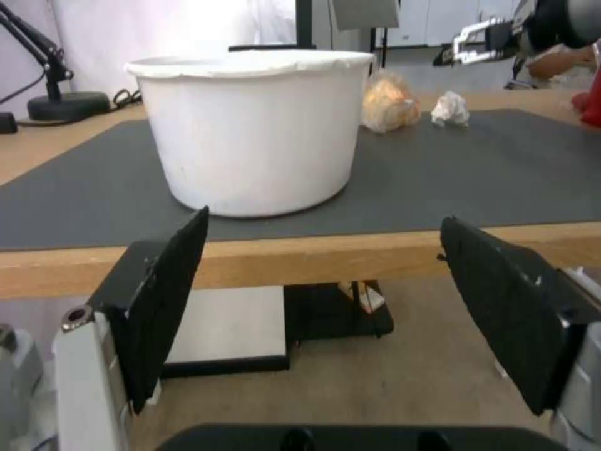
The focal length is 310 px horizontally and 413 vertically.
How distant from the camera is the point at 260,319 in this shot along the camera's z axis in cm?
111.9

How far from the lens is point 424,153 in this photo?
0.39m

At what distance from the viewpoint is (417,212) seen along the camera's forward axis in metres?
0.27

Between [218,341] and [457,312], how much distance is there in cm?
105.2

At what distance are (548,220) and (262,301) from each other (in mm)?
940

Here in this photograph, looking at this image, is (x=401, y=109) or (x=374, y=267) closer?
(x=374, y=267)

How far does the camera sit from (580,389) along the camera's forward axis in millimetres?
69

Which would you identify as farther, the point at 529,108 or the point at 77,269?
the point at 529,108

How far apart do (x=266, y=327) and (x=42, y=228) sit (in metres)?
0.92

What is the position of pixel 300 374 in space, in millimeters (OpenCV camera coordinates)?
(-3, 423, 1152)

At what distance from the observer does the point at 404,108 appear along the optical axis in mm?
471

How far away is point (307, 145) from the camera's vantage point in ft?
0.79

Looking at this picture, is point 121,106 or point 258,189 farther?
point 121,106

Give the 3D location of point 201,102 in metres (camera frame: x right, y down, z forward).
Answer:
(-0.069, -0.065, 0.211)

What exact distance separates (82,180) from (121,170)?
0.133 feet

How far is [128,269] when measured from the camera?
0.09 meters

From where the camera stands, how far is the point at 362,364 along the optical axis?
1.18 metres

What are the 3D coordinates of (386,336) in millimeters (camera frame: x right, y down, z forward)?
(360, 350, 1274)

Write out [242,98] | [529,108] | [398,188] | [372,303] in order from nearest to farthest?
[242,98] < [398,188] < [529,108] < [372,303]

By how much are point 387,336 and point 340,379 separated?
0.27m

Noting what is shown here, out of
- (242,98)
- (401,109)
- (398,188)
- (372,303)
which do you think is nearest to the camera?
(242,98)

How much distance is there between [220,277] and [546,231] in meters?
0.27

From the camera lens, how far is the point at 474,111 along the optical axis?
0.60m
